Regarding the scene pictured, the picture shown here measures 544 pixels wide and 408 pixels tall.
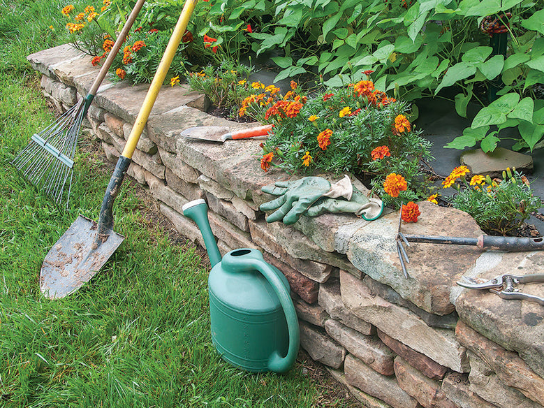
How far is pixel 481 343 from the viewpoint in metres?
1.38

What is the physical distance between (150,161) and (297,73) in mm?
970

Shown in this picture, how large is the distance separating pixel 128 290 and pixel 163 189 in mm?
787

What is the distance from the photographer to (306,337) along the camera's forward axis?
2087 mm

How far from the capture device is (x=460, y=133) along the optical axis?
227 centimetres

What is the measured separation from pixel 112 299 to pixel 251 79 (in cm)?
153

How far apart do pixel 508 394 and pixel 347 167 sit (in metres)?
0.96

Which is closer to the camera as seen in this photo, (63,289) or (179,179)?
(63,289)

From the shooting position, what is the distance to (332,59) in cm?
292

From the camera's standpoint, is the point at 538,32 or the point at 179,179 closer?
the point at 538,32

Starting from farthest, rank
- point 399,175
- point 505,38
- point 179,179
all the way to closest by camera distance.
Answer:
point 179,179, point 505,38, point 399,175

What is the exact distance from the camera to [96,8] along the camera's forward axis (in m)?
4.65

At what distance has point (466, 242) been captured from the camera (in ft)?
4.98

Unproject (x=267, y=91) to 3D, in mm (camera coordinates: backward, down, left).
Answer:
(-2795, -612, 25)

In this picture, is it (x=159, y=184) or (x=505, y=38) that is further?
(x=159, y=184)

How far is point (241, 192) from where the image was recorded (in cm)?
214

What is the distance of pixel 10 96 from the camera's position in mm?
4071

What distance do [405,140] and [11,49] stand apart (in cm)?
407

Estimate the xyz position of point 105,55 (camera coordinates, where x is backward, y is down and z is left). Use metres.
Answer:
(-3.59, -1.02, 1.14)

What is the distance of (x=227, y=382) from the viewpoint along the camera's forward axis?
1941mm

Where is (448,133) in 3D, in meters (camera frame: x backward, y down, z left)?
(-2.29, -0.33, -0.81)

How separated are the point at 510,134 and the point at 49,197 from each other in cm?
244

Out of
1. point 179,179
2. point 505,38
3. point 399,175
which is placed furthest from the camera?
point 179,179
